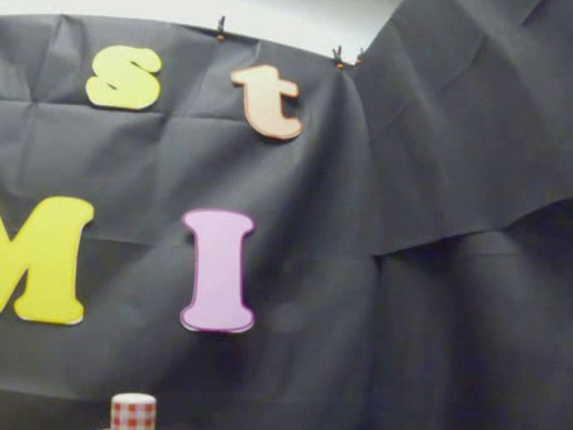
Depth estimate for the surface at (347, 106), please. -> 122.2 centimetres
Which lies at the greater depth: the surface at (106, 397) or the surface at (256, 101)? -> the surface at (256, 101)
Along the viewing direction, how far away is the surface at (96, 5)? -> 102.1 centimetres
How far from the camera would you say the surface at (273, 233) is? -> 94.6 centimetres
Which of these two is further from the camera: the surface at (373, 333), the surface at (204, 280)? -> the surface at (373, 333)
